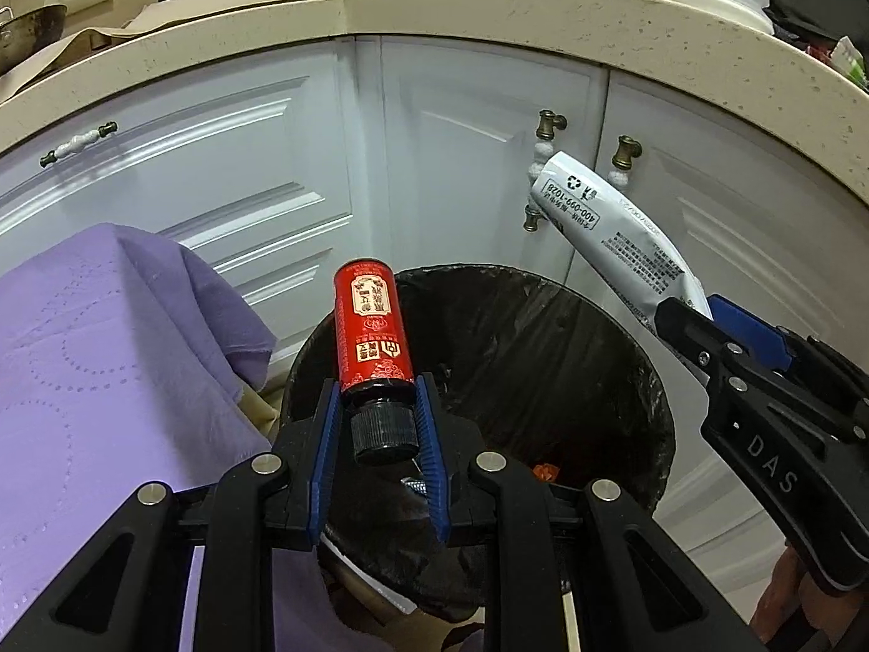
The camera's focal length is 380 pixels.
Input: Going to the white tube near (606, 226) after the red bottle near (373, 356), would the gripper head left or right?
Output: right
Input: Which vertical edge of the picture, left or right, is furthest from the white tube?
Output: left
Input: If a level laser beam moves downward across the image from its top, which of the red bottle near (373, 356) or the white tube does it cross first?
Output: the white tube
